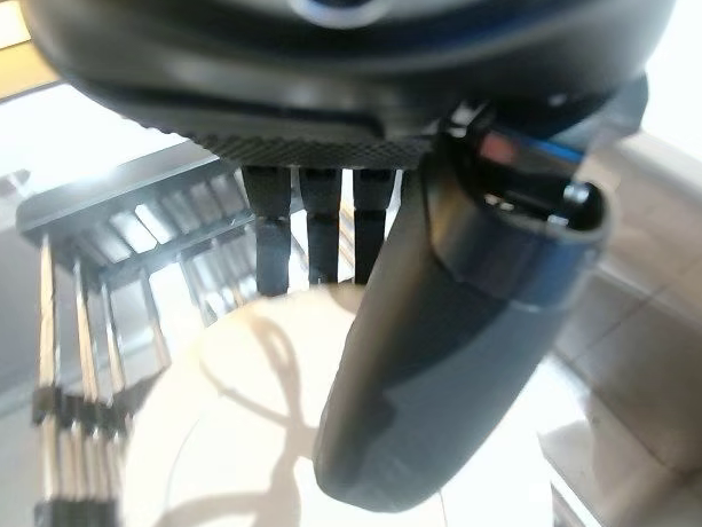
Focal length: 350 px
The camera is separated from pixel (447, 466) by 6.8 cm.
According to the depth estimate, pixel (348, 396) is 6.8 cm from the camera.
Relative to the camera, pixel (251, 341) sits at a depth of 14.1 cm.
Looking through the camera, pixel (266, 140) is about 6.7 cm away.
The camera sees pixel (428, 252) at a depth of 5.2 cm.
